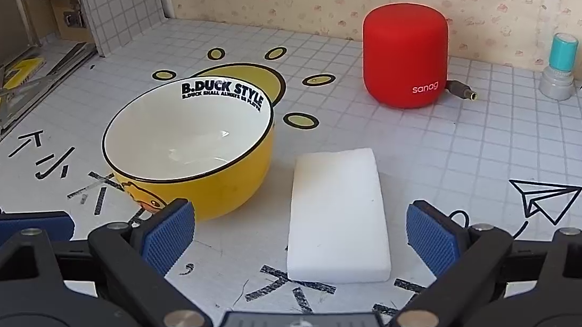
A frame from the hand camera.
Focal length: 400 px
Question: After rotating the image 180 degrees, would the white sponge block at [338, 230] be shown lower than the red cylindrical speaker?
Answer: no

Question: Would taping a card over the right half of the image leave the red cylindrical speaker mostly uncovered?
Answer: no

Question: Going from the bottom of the image toward the top, which do you get to later: the red cylindrical speaker or the white sponge block at [338, 230]?
Answer: the red cylindrical speaker

